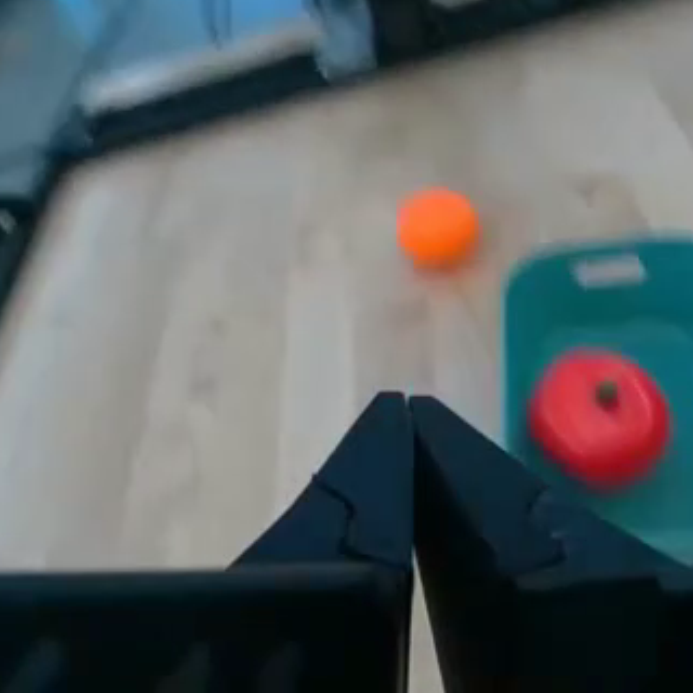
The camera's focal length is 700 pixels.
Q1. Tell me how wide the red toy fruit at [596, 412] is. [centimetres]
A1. 5.8cm

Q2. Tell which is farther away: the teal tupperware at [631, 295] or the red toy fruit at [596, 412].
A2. the teal tupperware

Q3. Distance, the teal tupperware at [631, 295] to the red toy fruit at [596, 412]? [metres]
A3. 0.094m

